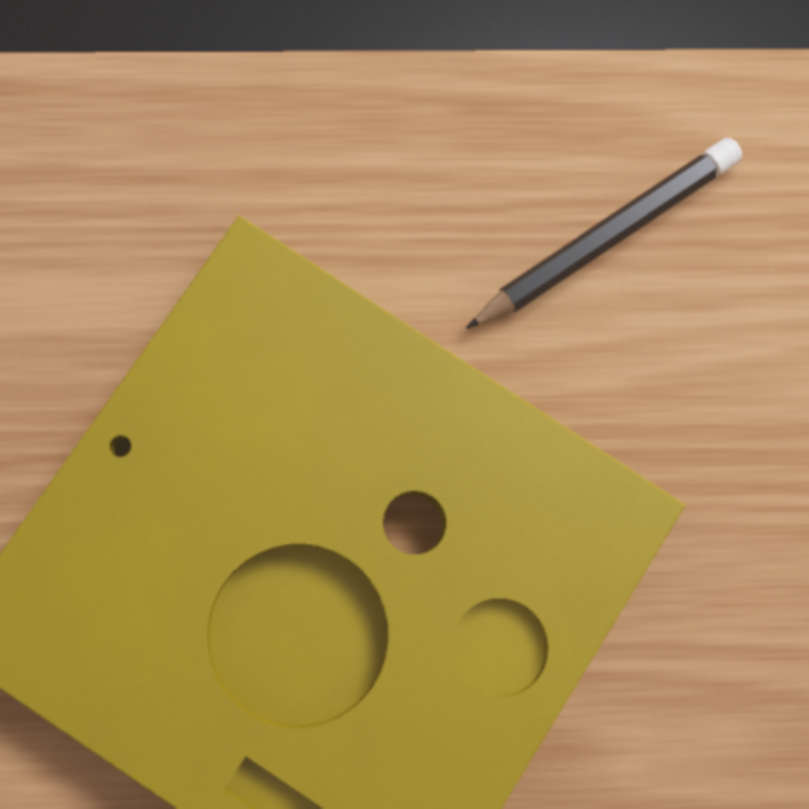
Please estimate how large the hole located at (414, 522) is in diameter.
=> approximately 2 centimetres
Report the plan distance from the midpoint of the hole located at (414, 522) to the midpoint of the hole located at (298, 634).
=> approximately 4 centimetres
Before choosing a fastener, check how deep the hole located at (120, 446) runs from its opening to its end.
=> approximately 1 centimetre
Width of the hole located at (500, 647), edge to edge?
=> approximately 3 centimetres
